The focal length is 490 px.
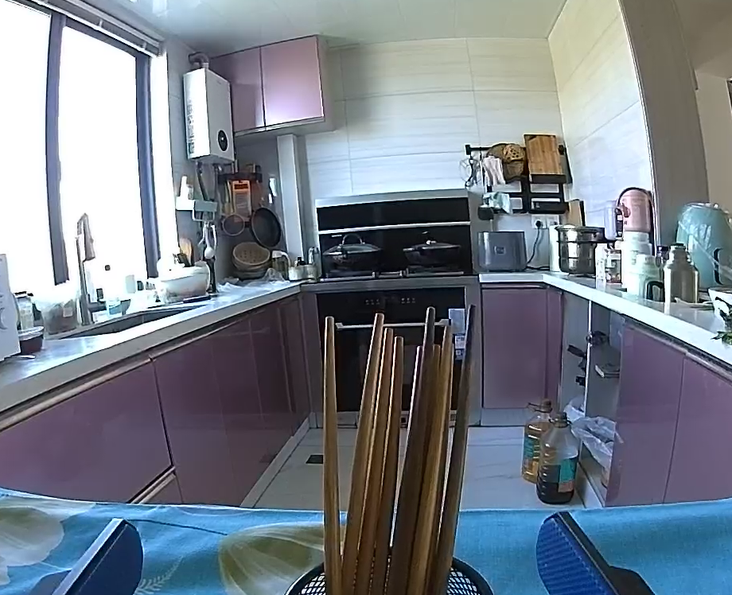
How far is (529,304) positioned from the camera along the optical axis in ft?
7.85

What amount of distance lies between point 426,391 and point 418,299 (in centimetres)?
226.6

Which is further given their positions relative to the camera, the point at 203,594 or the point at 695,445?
the point at 695,445

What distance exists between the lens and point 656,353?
103.7cm

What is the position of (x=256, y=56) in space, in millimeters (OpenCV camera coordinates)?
(-647, -1543, 2761)

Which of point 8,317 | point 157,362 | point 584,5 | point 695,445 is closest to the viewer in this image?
point 695,445

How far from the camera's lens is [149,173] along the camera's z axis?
2380 mm

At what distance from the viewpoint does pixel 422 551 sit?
193 millimetres

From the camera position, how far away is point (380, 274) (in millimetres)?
2661

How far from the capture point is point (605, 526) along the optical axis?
32.8 cm

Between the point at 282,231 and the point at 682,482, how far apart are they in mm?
2679

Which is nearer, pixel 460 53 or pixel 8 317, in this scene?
pixel 8 317

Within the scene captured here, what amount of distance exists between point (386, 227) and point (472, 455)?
52.32 inches

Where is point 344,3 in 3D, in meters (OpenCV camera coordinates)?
(-0.090, -1.629, 2.328)

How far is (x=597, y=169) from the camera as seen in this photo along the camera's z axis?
229.1cm

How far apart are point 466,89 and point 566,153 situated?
735mm

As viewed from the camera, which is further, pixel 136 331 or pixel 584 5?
pixel 584 5

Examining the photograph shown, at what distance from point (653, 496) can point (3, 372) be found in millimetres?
1523

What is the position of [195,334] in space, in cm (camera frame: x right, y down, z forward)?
(-52.6, 10.4, 144.4)

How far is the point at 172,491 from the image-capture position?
46.40 inches

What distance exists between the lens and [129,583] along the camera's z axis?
8.7 centimetres

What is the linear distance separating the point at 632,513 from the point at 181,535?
0.39 m

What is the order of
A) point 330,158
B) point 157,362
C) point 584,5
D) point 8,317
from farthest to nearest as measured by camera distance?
point 330,158, point 584,5, point 157,362, point 8,317
